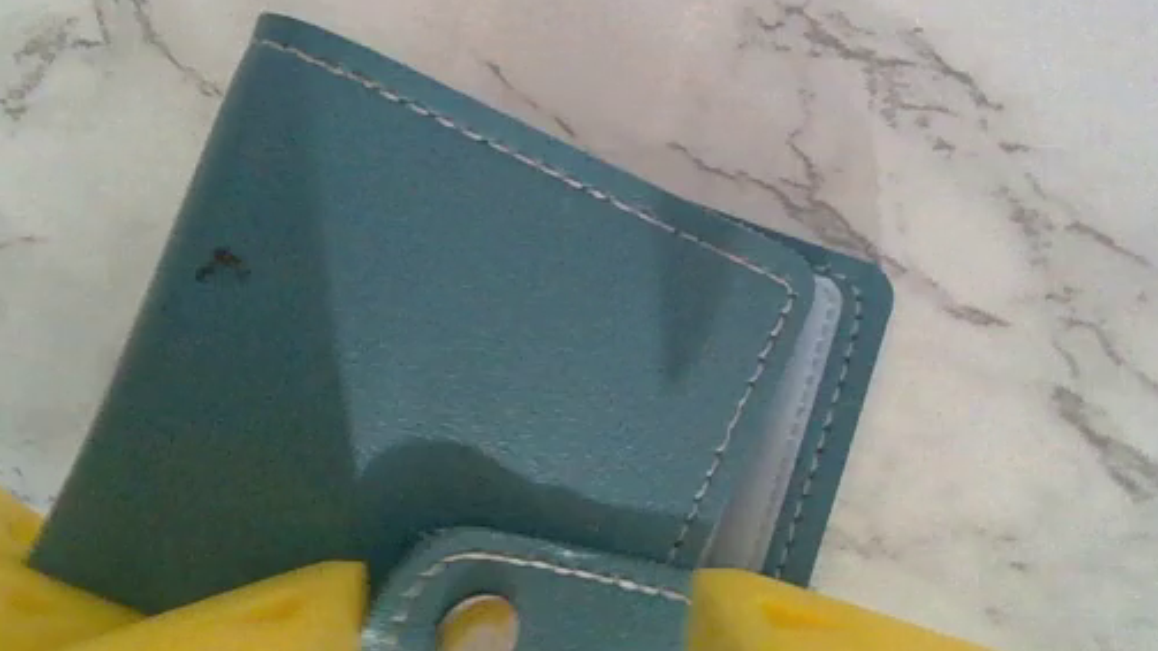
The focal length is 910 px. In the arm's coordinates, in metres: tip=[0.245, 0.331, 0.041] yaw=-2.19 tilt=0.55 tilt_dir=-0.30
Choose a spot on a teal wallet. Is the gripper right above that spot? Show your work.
Teal wallet: at (461, 327)
Going straight down, the gripper lands at: (532, 612)
Error right in the image ≈ -0.006 m
Error up in the image ≈ 0.029 m
Image right, in the arm's axes = (cos(yaw), sin(yaw)) = (cos(-2.19), sin(-2.19)) = (-0.580, -0.814)
Image up, in the arm's axes = (-sin(yaw), cos(yaw)) = (0.814, -0.580)
Move = error right * image right + error up * image up = -0.006 * (-0.580, -0.814) + 0.029 * (0.814, -0.580) = (0.027, -0.012) m
Target = tip + move = (0.245, 0.331) + (0.027, -0.012) = (0.272, 0.319) m
Length of the move = sqrt(0.027^2 + (-0.012)^2) = 0.030 m
Lined up (within 0.02 m)? 0.030 >= 0.02, so no
